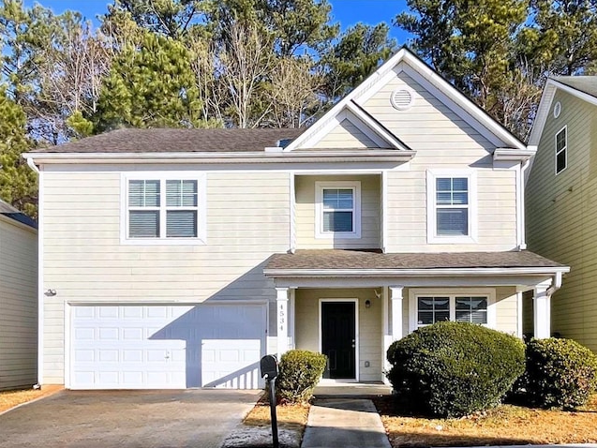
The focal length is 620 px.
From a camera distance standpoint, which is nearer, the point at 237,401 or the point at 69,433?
the point at 69,433

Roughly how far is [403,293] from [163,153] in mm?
6472

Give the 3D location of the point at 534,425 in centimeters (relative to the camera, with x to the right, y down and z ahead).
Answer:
(366, 312, 967)

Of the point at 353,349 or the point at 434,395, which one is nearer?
the point at 434,395

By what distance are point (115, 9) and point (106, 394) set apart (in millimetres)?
22436

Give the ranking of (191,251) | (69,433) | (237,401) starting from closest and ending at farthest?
(69,433)
(237,401)
(191,251)

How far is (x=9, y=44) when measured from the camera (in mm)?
27979

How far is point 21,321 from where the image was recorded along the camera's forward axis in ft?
51.9

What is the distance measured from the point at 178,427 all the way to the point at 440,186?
8350mm

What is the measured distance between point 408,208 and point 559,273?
3573 mm

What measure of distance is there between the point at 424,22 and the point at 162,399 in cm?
2436

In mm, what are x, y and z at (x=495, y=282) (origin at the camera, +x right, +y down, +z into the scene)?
(4154, 1236, 13153)

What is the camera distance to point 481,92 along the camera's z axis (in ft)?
94.0

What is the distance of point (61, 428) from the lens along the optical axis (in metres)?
9.75

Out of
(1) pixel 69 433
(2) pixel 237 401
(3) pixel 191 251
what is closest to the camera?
(1) pixel 69 433

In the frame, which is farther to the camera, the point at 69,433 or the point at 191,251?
the point at 191,251

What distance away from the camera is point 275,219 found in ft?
47.5

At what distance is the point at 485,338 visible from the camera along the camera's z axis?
1036 cm

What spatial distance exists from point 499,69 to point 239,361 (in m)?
19.3

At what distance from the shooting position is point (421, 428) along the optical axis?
9.59 metres

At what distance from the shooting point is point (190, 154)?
564 inches

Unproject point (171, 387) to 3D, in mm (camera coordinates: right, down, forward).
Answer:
(-2898, 3718, 14174)

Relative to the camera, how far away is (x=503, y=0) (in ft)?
88.8
